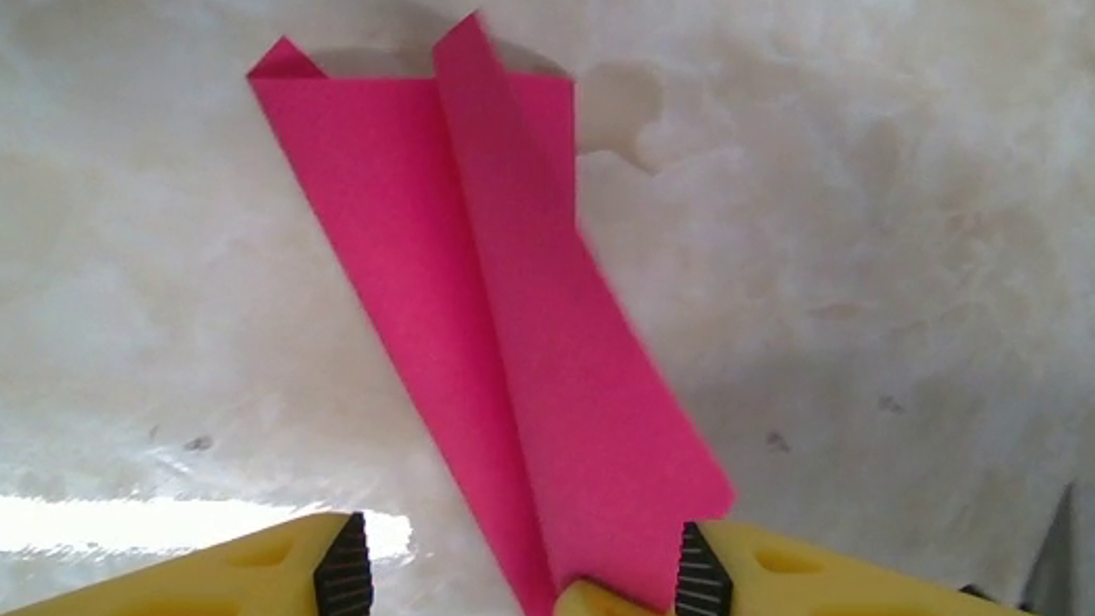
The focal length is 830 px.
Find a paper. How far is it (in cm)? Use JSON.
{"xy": [437, 182], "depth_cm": 19.6}
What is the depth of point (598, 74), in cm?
21.4
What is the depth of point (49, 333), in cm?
16.9
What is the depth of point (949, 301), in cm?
29.6
